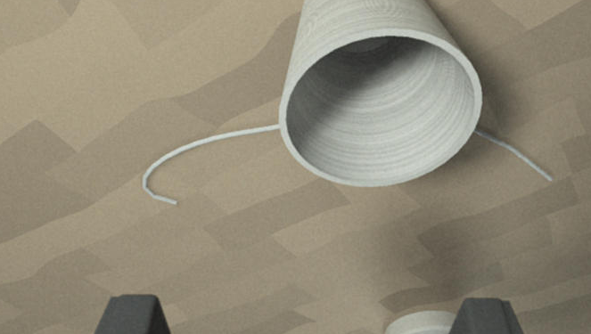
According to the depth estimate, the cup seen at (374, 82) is 11.5 inches from the camera.
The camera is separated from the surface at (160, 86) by 13.0 inches.
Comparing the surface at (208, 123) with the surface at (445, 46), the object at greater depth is the surface at (208, 123).
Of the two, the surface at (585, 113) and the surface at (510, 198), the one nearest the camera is the surface at (585, 113).
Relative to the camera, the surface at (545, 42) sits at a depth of 12.2 inches.
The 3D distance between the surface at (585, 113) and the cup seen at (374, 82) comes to 6.5 inches.
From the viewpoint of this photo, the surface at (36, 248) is 17.7 inches away.
